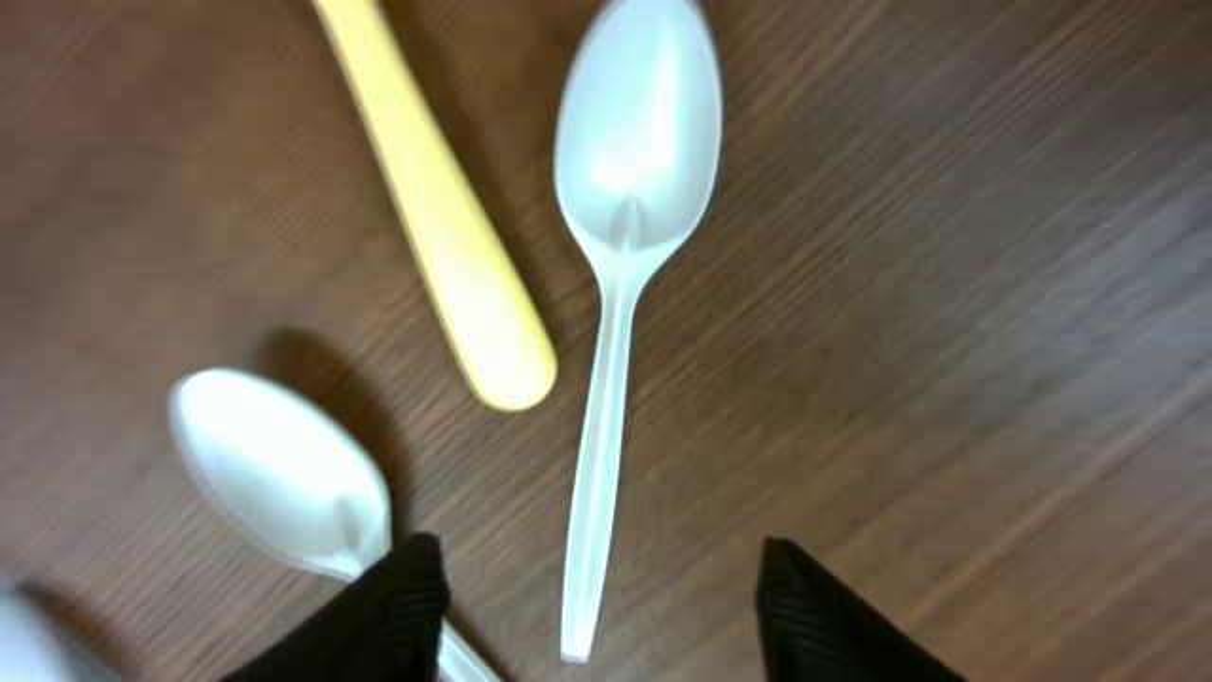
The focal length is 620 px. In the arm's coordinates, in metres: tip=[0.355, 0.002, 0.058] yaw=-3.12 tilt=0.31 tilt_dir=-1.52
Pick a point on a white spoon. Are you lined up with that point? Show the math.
White spoon: pixel (285, 470)
Going straight down, the gripper lands at: (603, 443)
Gap right in the picture ≈ -0.079 m
Gap up in the picture ≈ -0.005 m
Picture right, in the arm's axes = (cos(yaw), sin(yaw)) = (cos(-3.12), sin(-3.12)) = (-1.000, -0.022)
Picture up, in the arm's axes = (-sin(yaw), cos(yaw)) = (0.022, -1.000)
Move = gap right × picture right + gap up × picture up = -0.079 × (-1.000, -0.022) + (-0.005) × (0.022, -1.000) = (0.079, 0.007) m
Target = tip + move = (0.355, 0.002) + (0.079, 0.007) = (0.434, 0.009) m
Distance to move = √(0.079² + 0.007²) = 0.079 m
Lined up (within 0.02 m)? 0.079 ≥ 0.02, so no
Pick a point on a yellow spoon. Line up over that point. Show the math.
Yellow spoon: pixel (478, 292)
Going straight down, the gripper lands at: (603, 443)
Gap right in the picture ≈ -0.030 m
Gap up in the picture ≈ 0.039 m
Picture right, in the arm's axes = (cos(yaw), sin(yaw)) = (cos(-3.12), sin(-3.12)) = (-1.000, -0.022)
Picture up, in the arm's axes = (-sin(yaw), cos(yaw)) = (0.022, -1.000)
Move = gap right × picture right + gap up × picture up = -0.030 × (-1.000, -0.022) + 0.039 × (0.022, -1.000) = (0.031, -0.038) m
Target = tip + move = (0.355, 0.002) + (0.031, -0.038) = (0.386, -0.036) m
Distance to move = √(0.031² + (-0.038)²) = 0.049 m
Lined up to begin with (within 0.02 m)? 0.049 ≥ 0.02, so no
